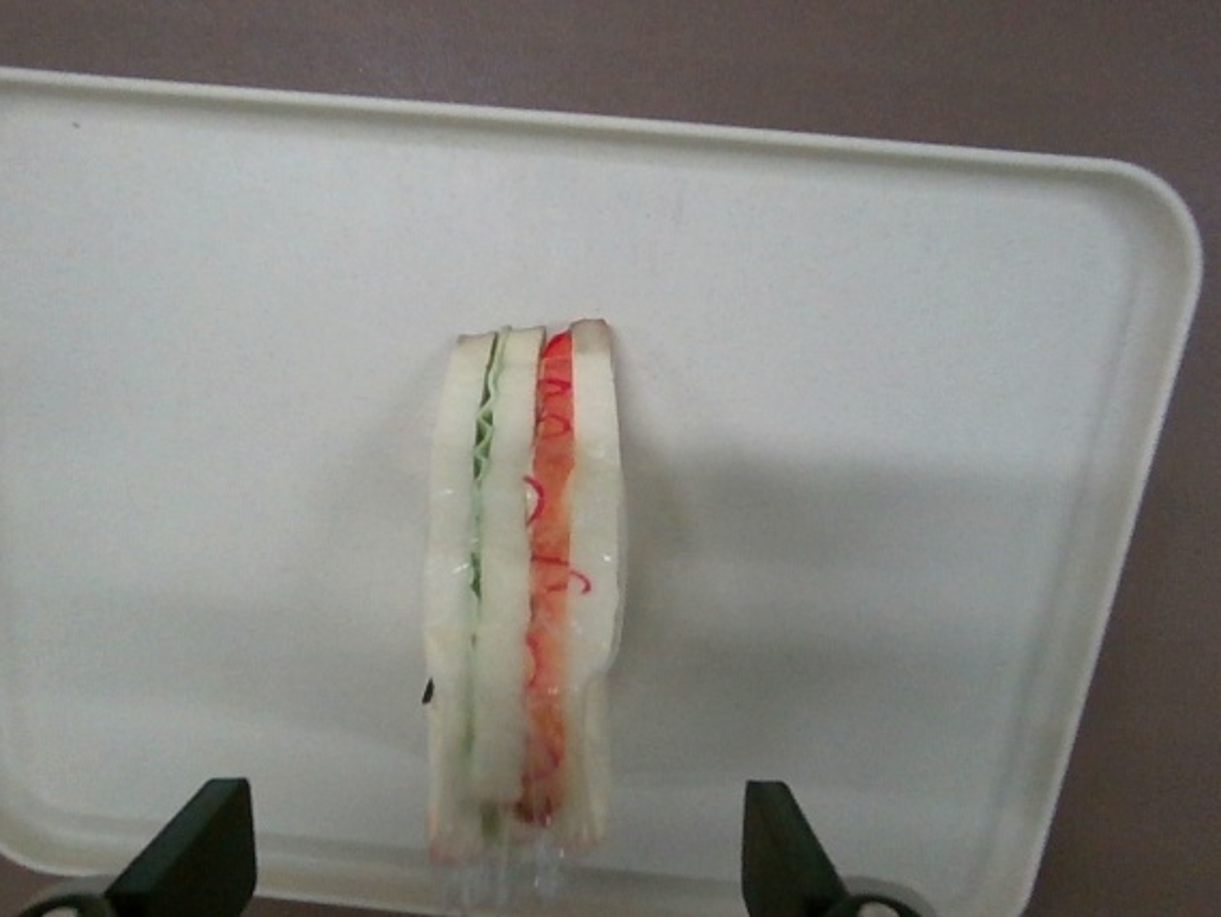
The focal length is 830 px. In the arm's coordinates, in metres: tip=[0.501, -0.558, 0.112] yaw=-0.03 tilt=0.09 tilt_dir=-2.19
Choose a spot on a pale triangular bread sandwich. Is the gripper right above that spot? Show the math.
Pale triangular bread sandwich: pixel (525, 588)
Spot straight below the gripper: (518, 729)
Gap right in the picture ≈ 0.000 m
Gap up in the picture ≈ 0.028 m
Picture right, in the arm's axes = (cos(yaw), sin(yaw)) = (cos(-0.03), sin(-0.03)) = (1.000, -0.030)
Picture up, in the arm's axes = (-sin(yaw), cos(yaw)) = (0.030, 1.000)
Move = gap right × picture right + gap up × picture up = 0.000 × (1.000, -0.030) + 0.028 × (0.030, 1.000) = (0.001, 0.028) m
Goal = tip + move = (0.501, -0.558) + (0.001, 0.028) = (0.502, -0.530) m
Distance to move = √(0.001² + 0.028²) = 0.028 m
Lined up (within 0.02 m)? 0.028 ≥ 0.02, so no
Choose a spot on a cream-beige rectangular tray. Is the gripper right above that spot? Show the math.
Cream-beige rectangular tray: pixel (131, 431)
Spot straight below the gripper: (518, 729)
Gap right in the picture ≈ -0.133 m
Gap up in the picture ≈ 0.057 m
Picture right, in the arm's axes = (cos(yaw), sin(yaw)) = (cos(-0.03), sin(-0.03)) = (1.000, -0.030)
Picture up, in the arm's axes = (-sin(yaw), cos(yaw)) = (0.030, 1.000)
Move = gap right × picture right + gap up × picture up = -0.133 × (1.000, -0.030) + 0.057 × (0.030, 1.000) = (-0.131, 0.061) m
Goal = tip + move = (0.501, -0.558) + (-0.131, 0.061) = (0.370, -0.497) m
Distance to move = √((-0.131)² + 0.061²) = 0.145 m
Lined up (within 0.02 m)? 0.145 ≥ 0.02, so no
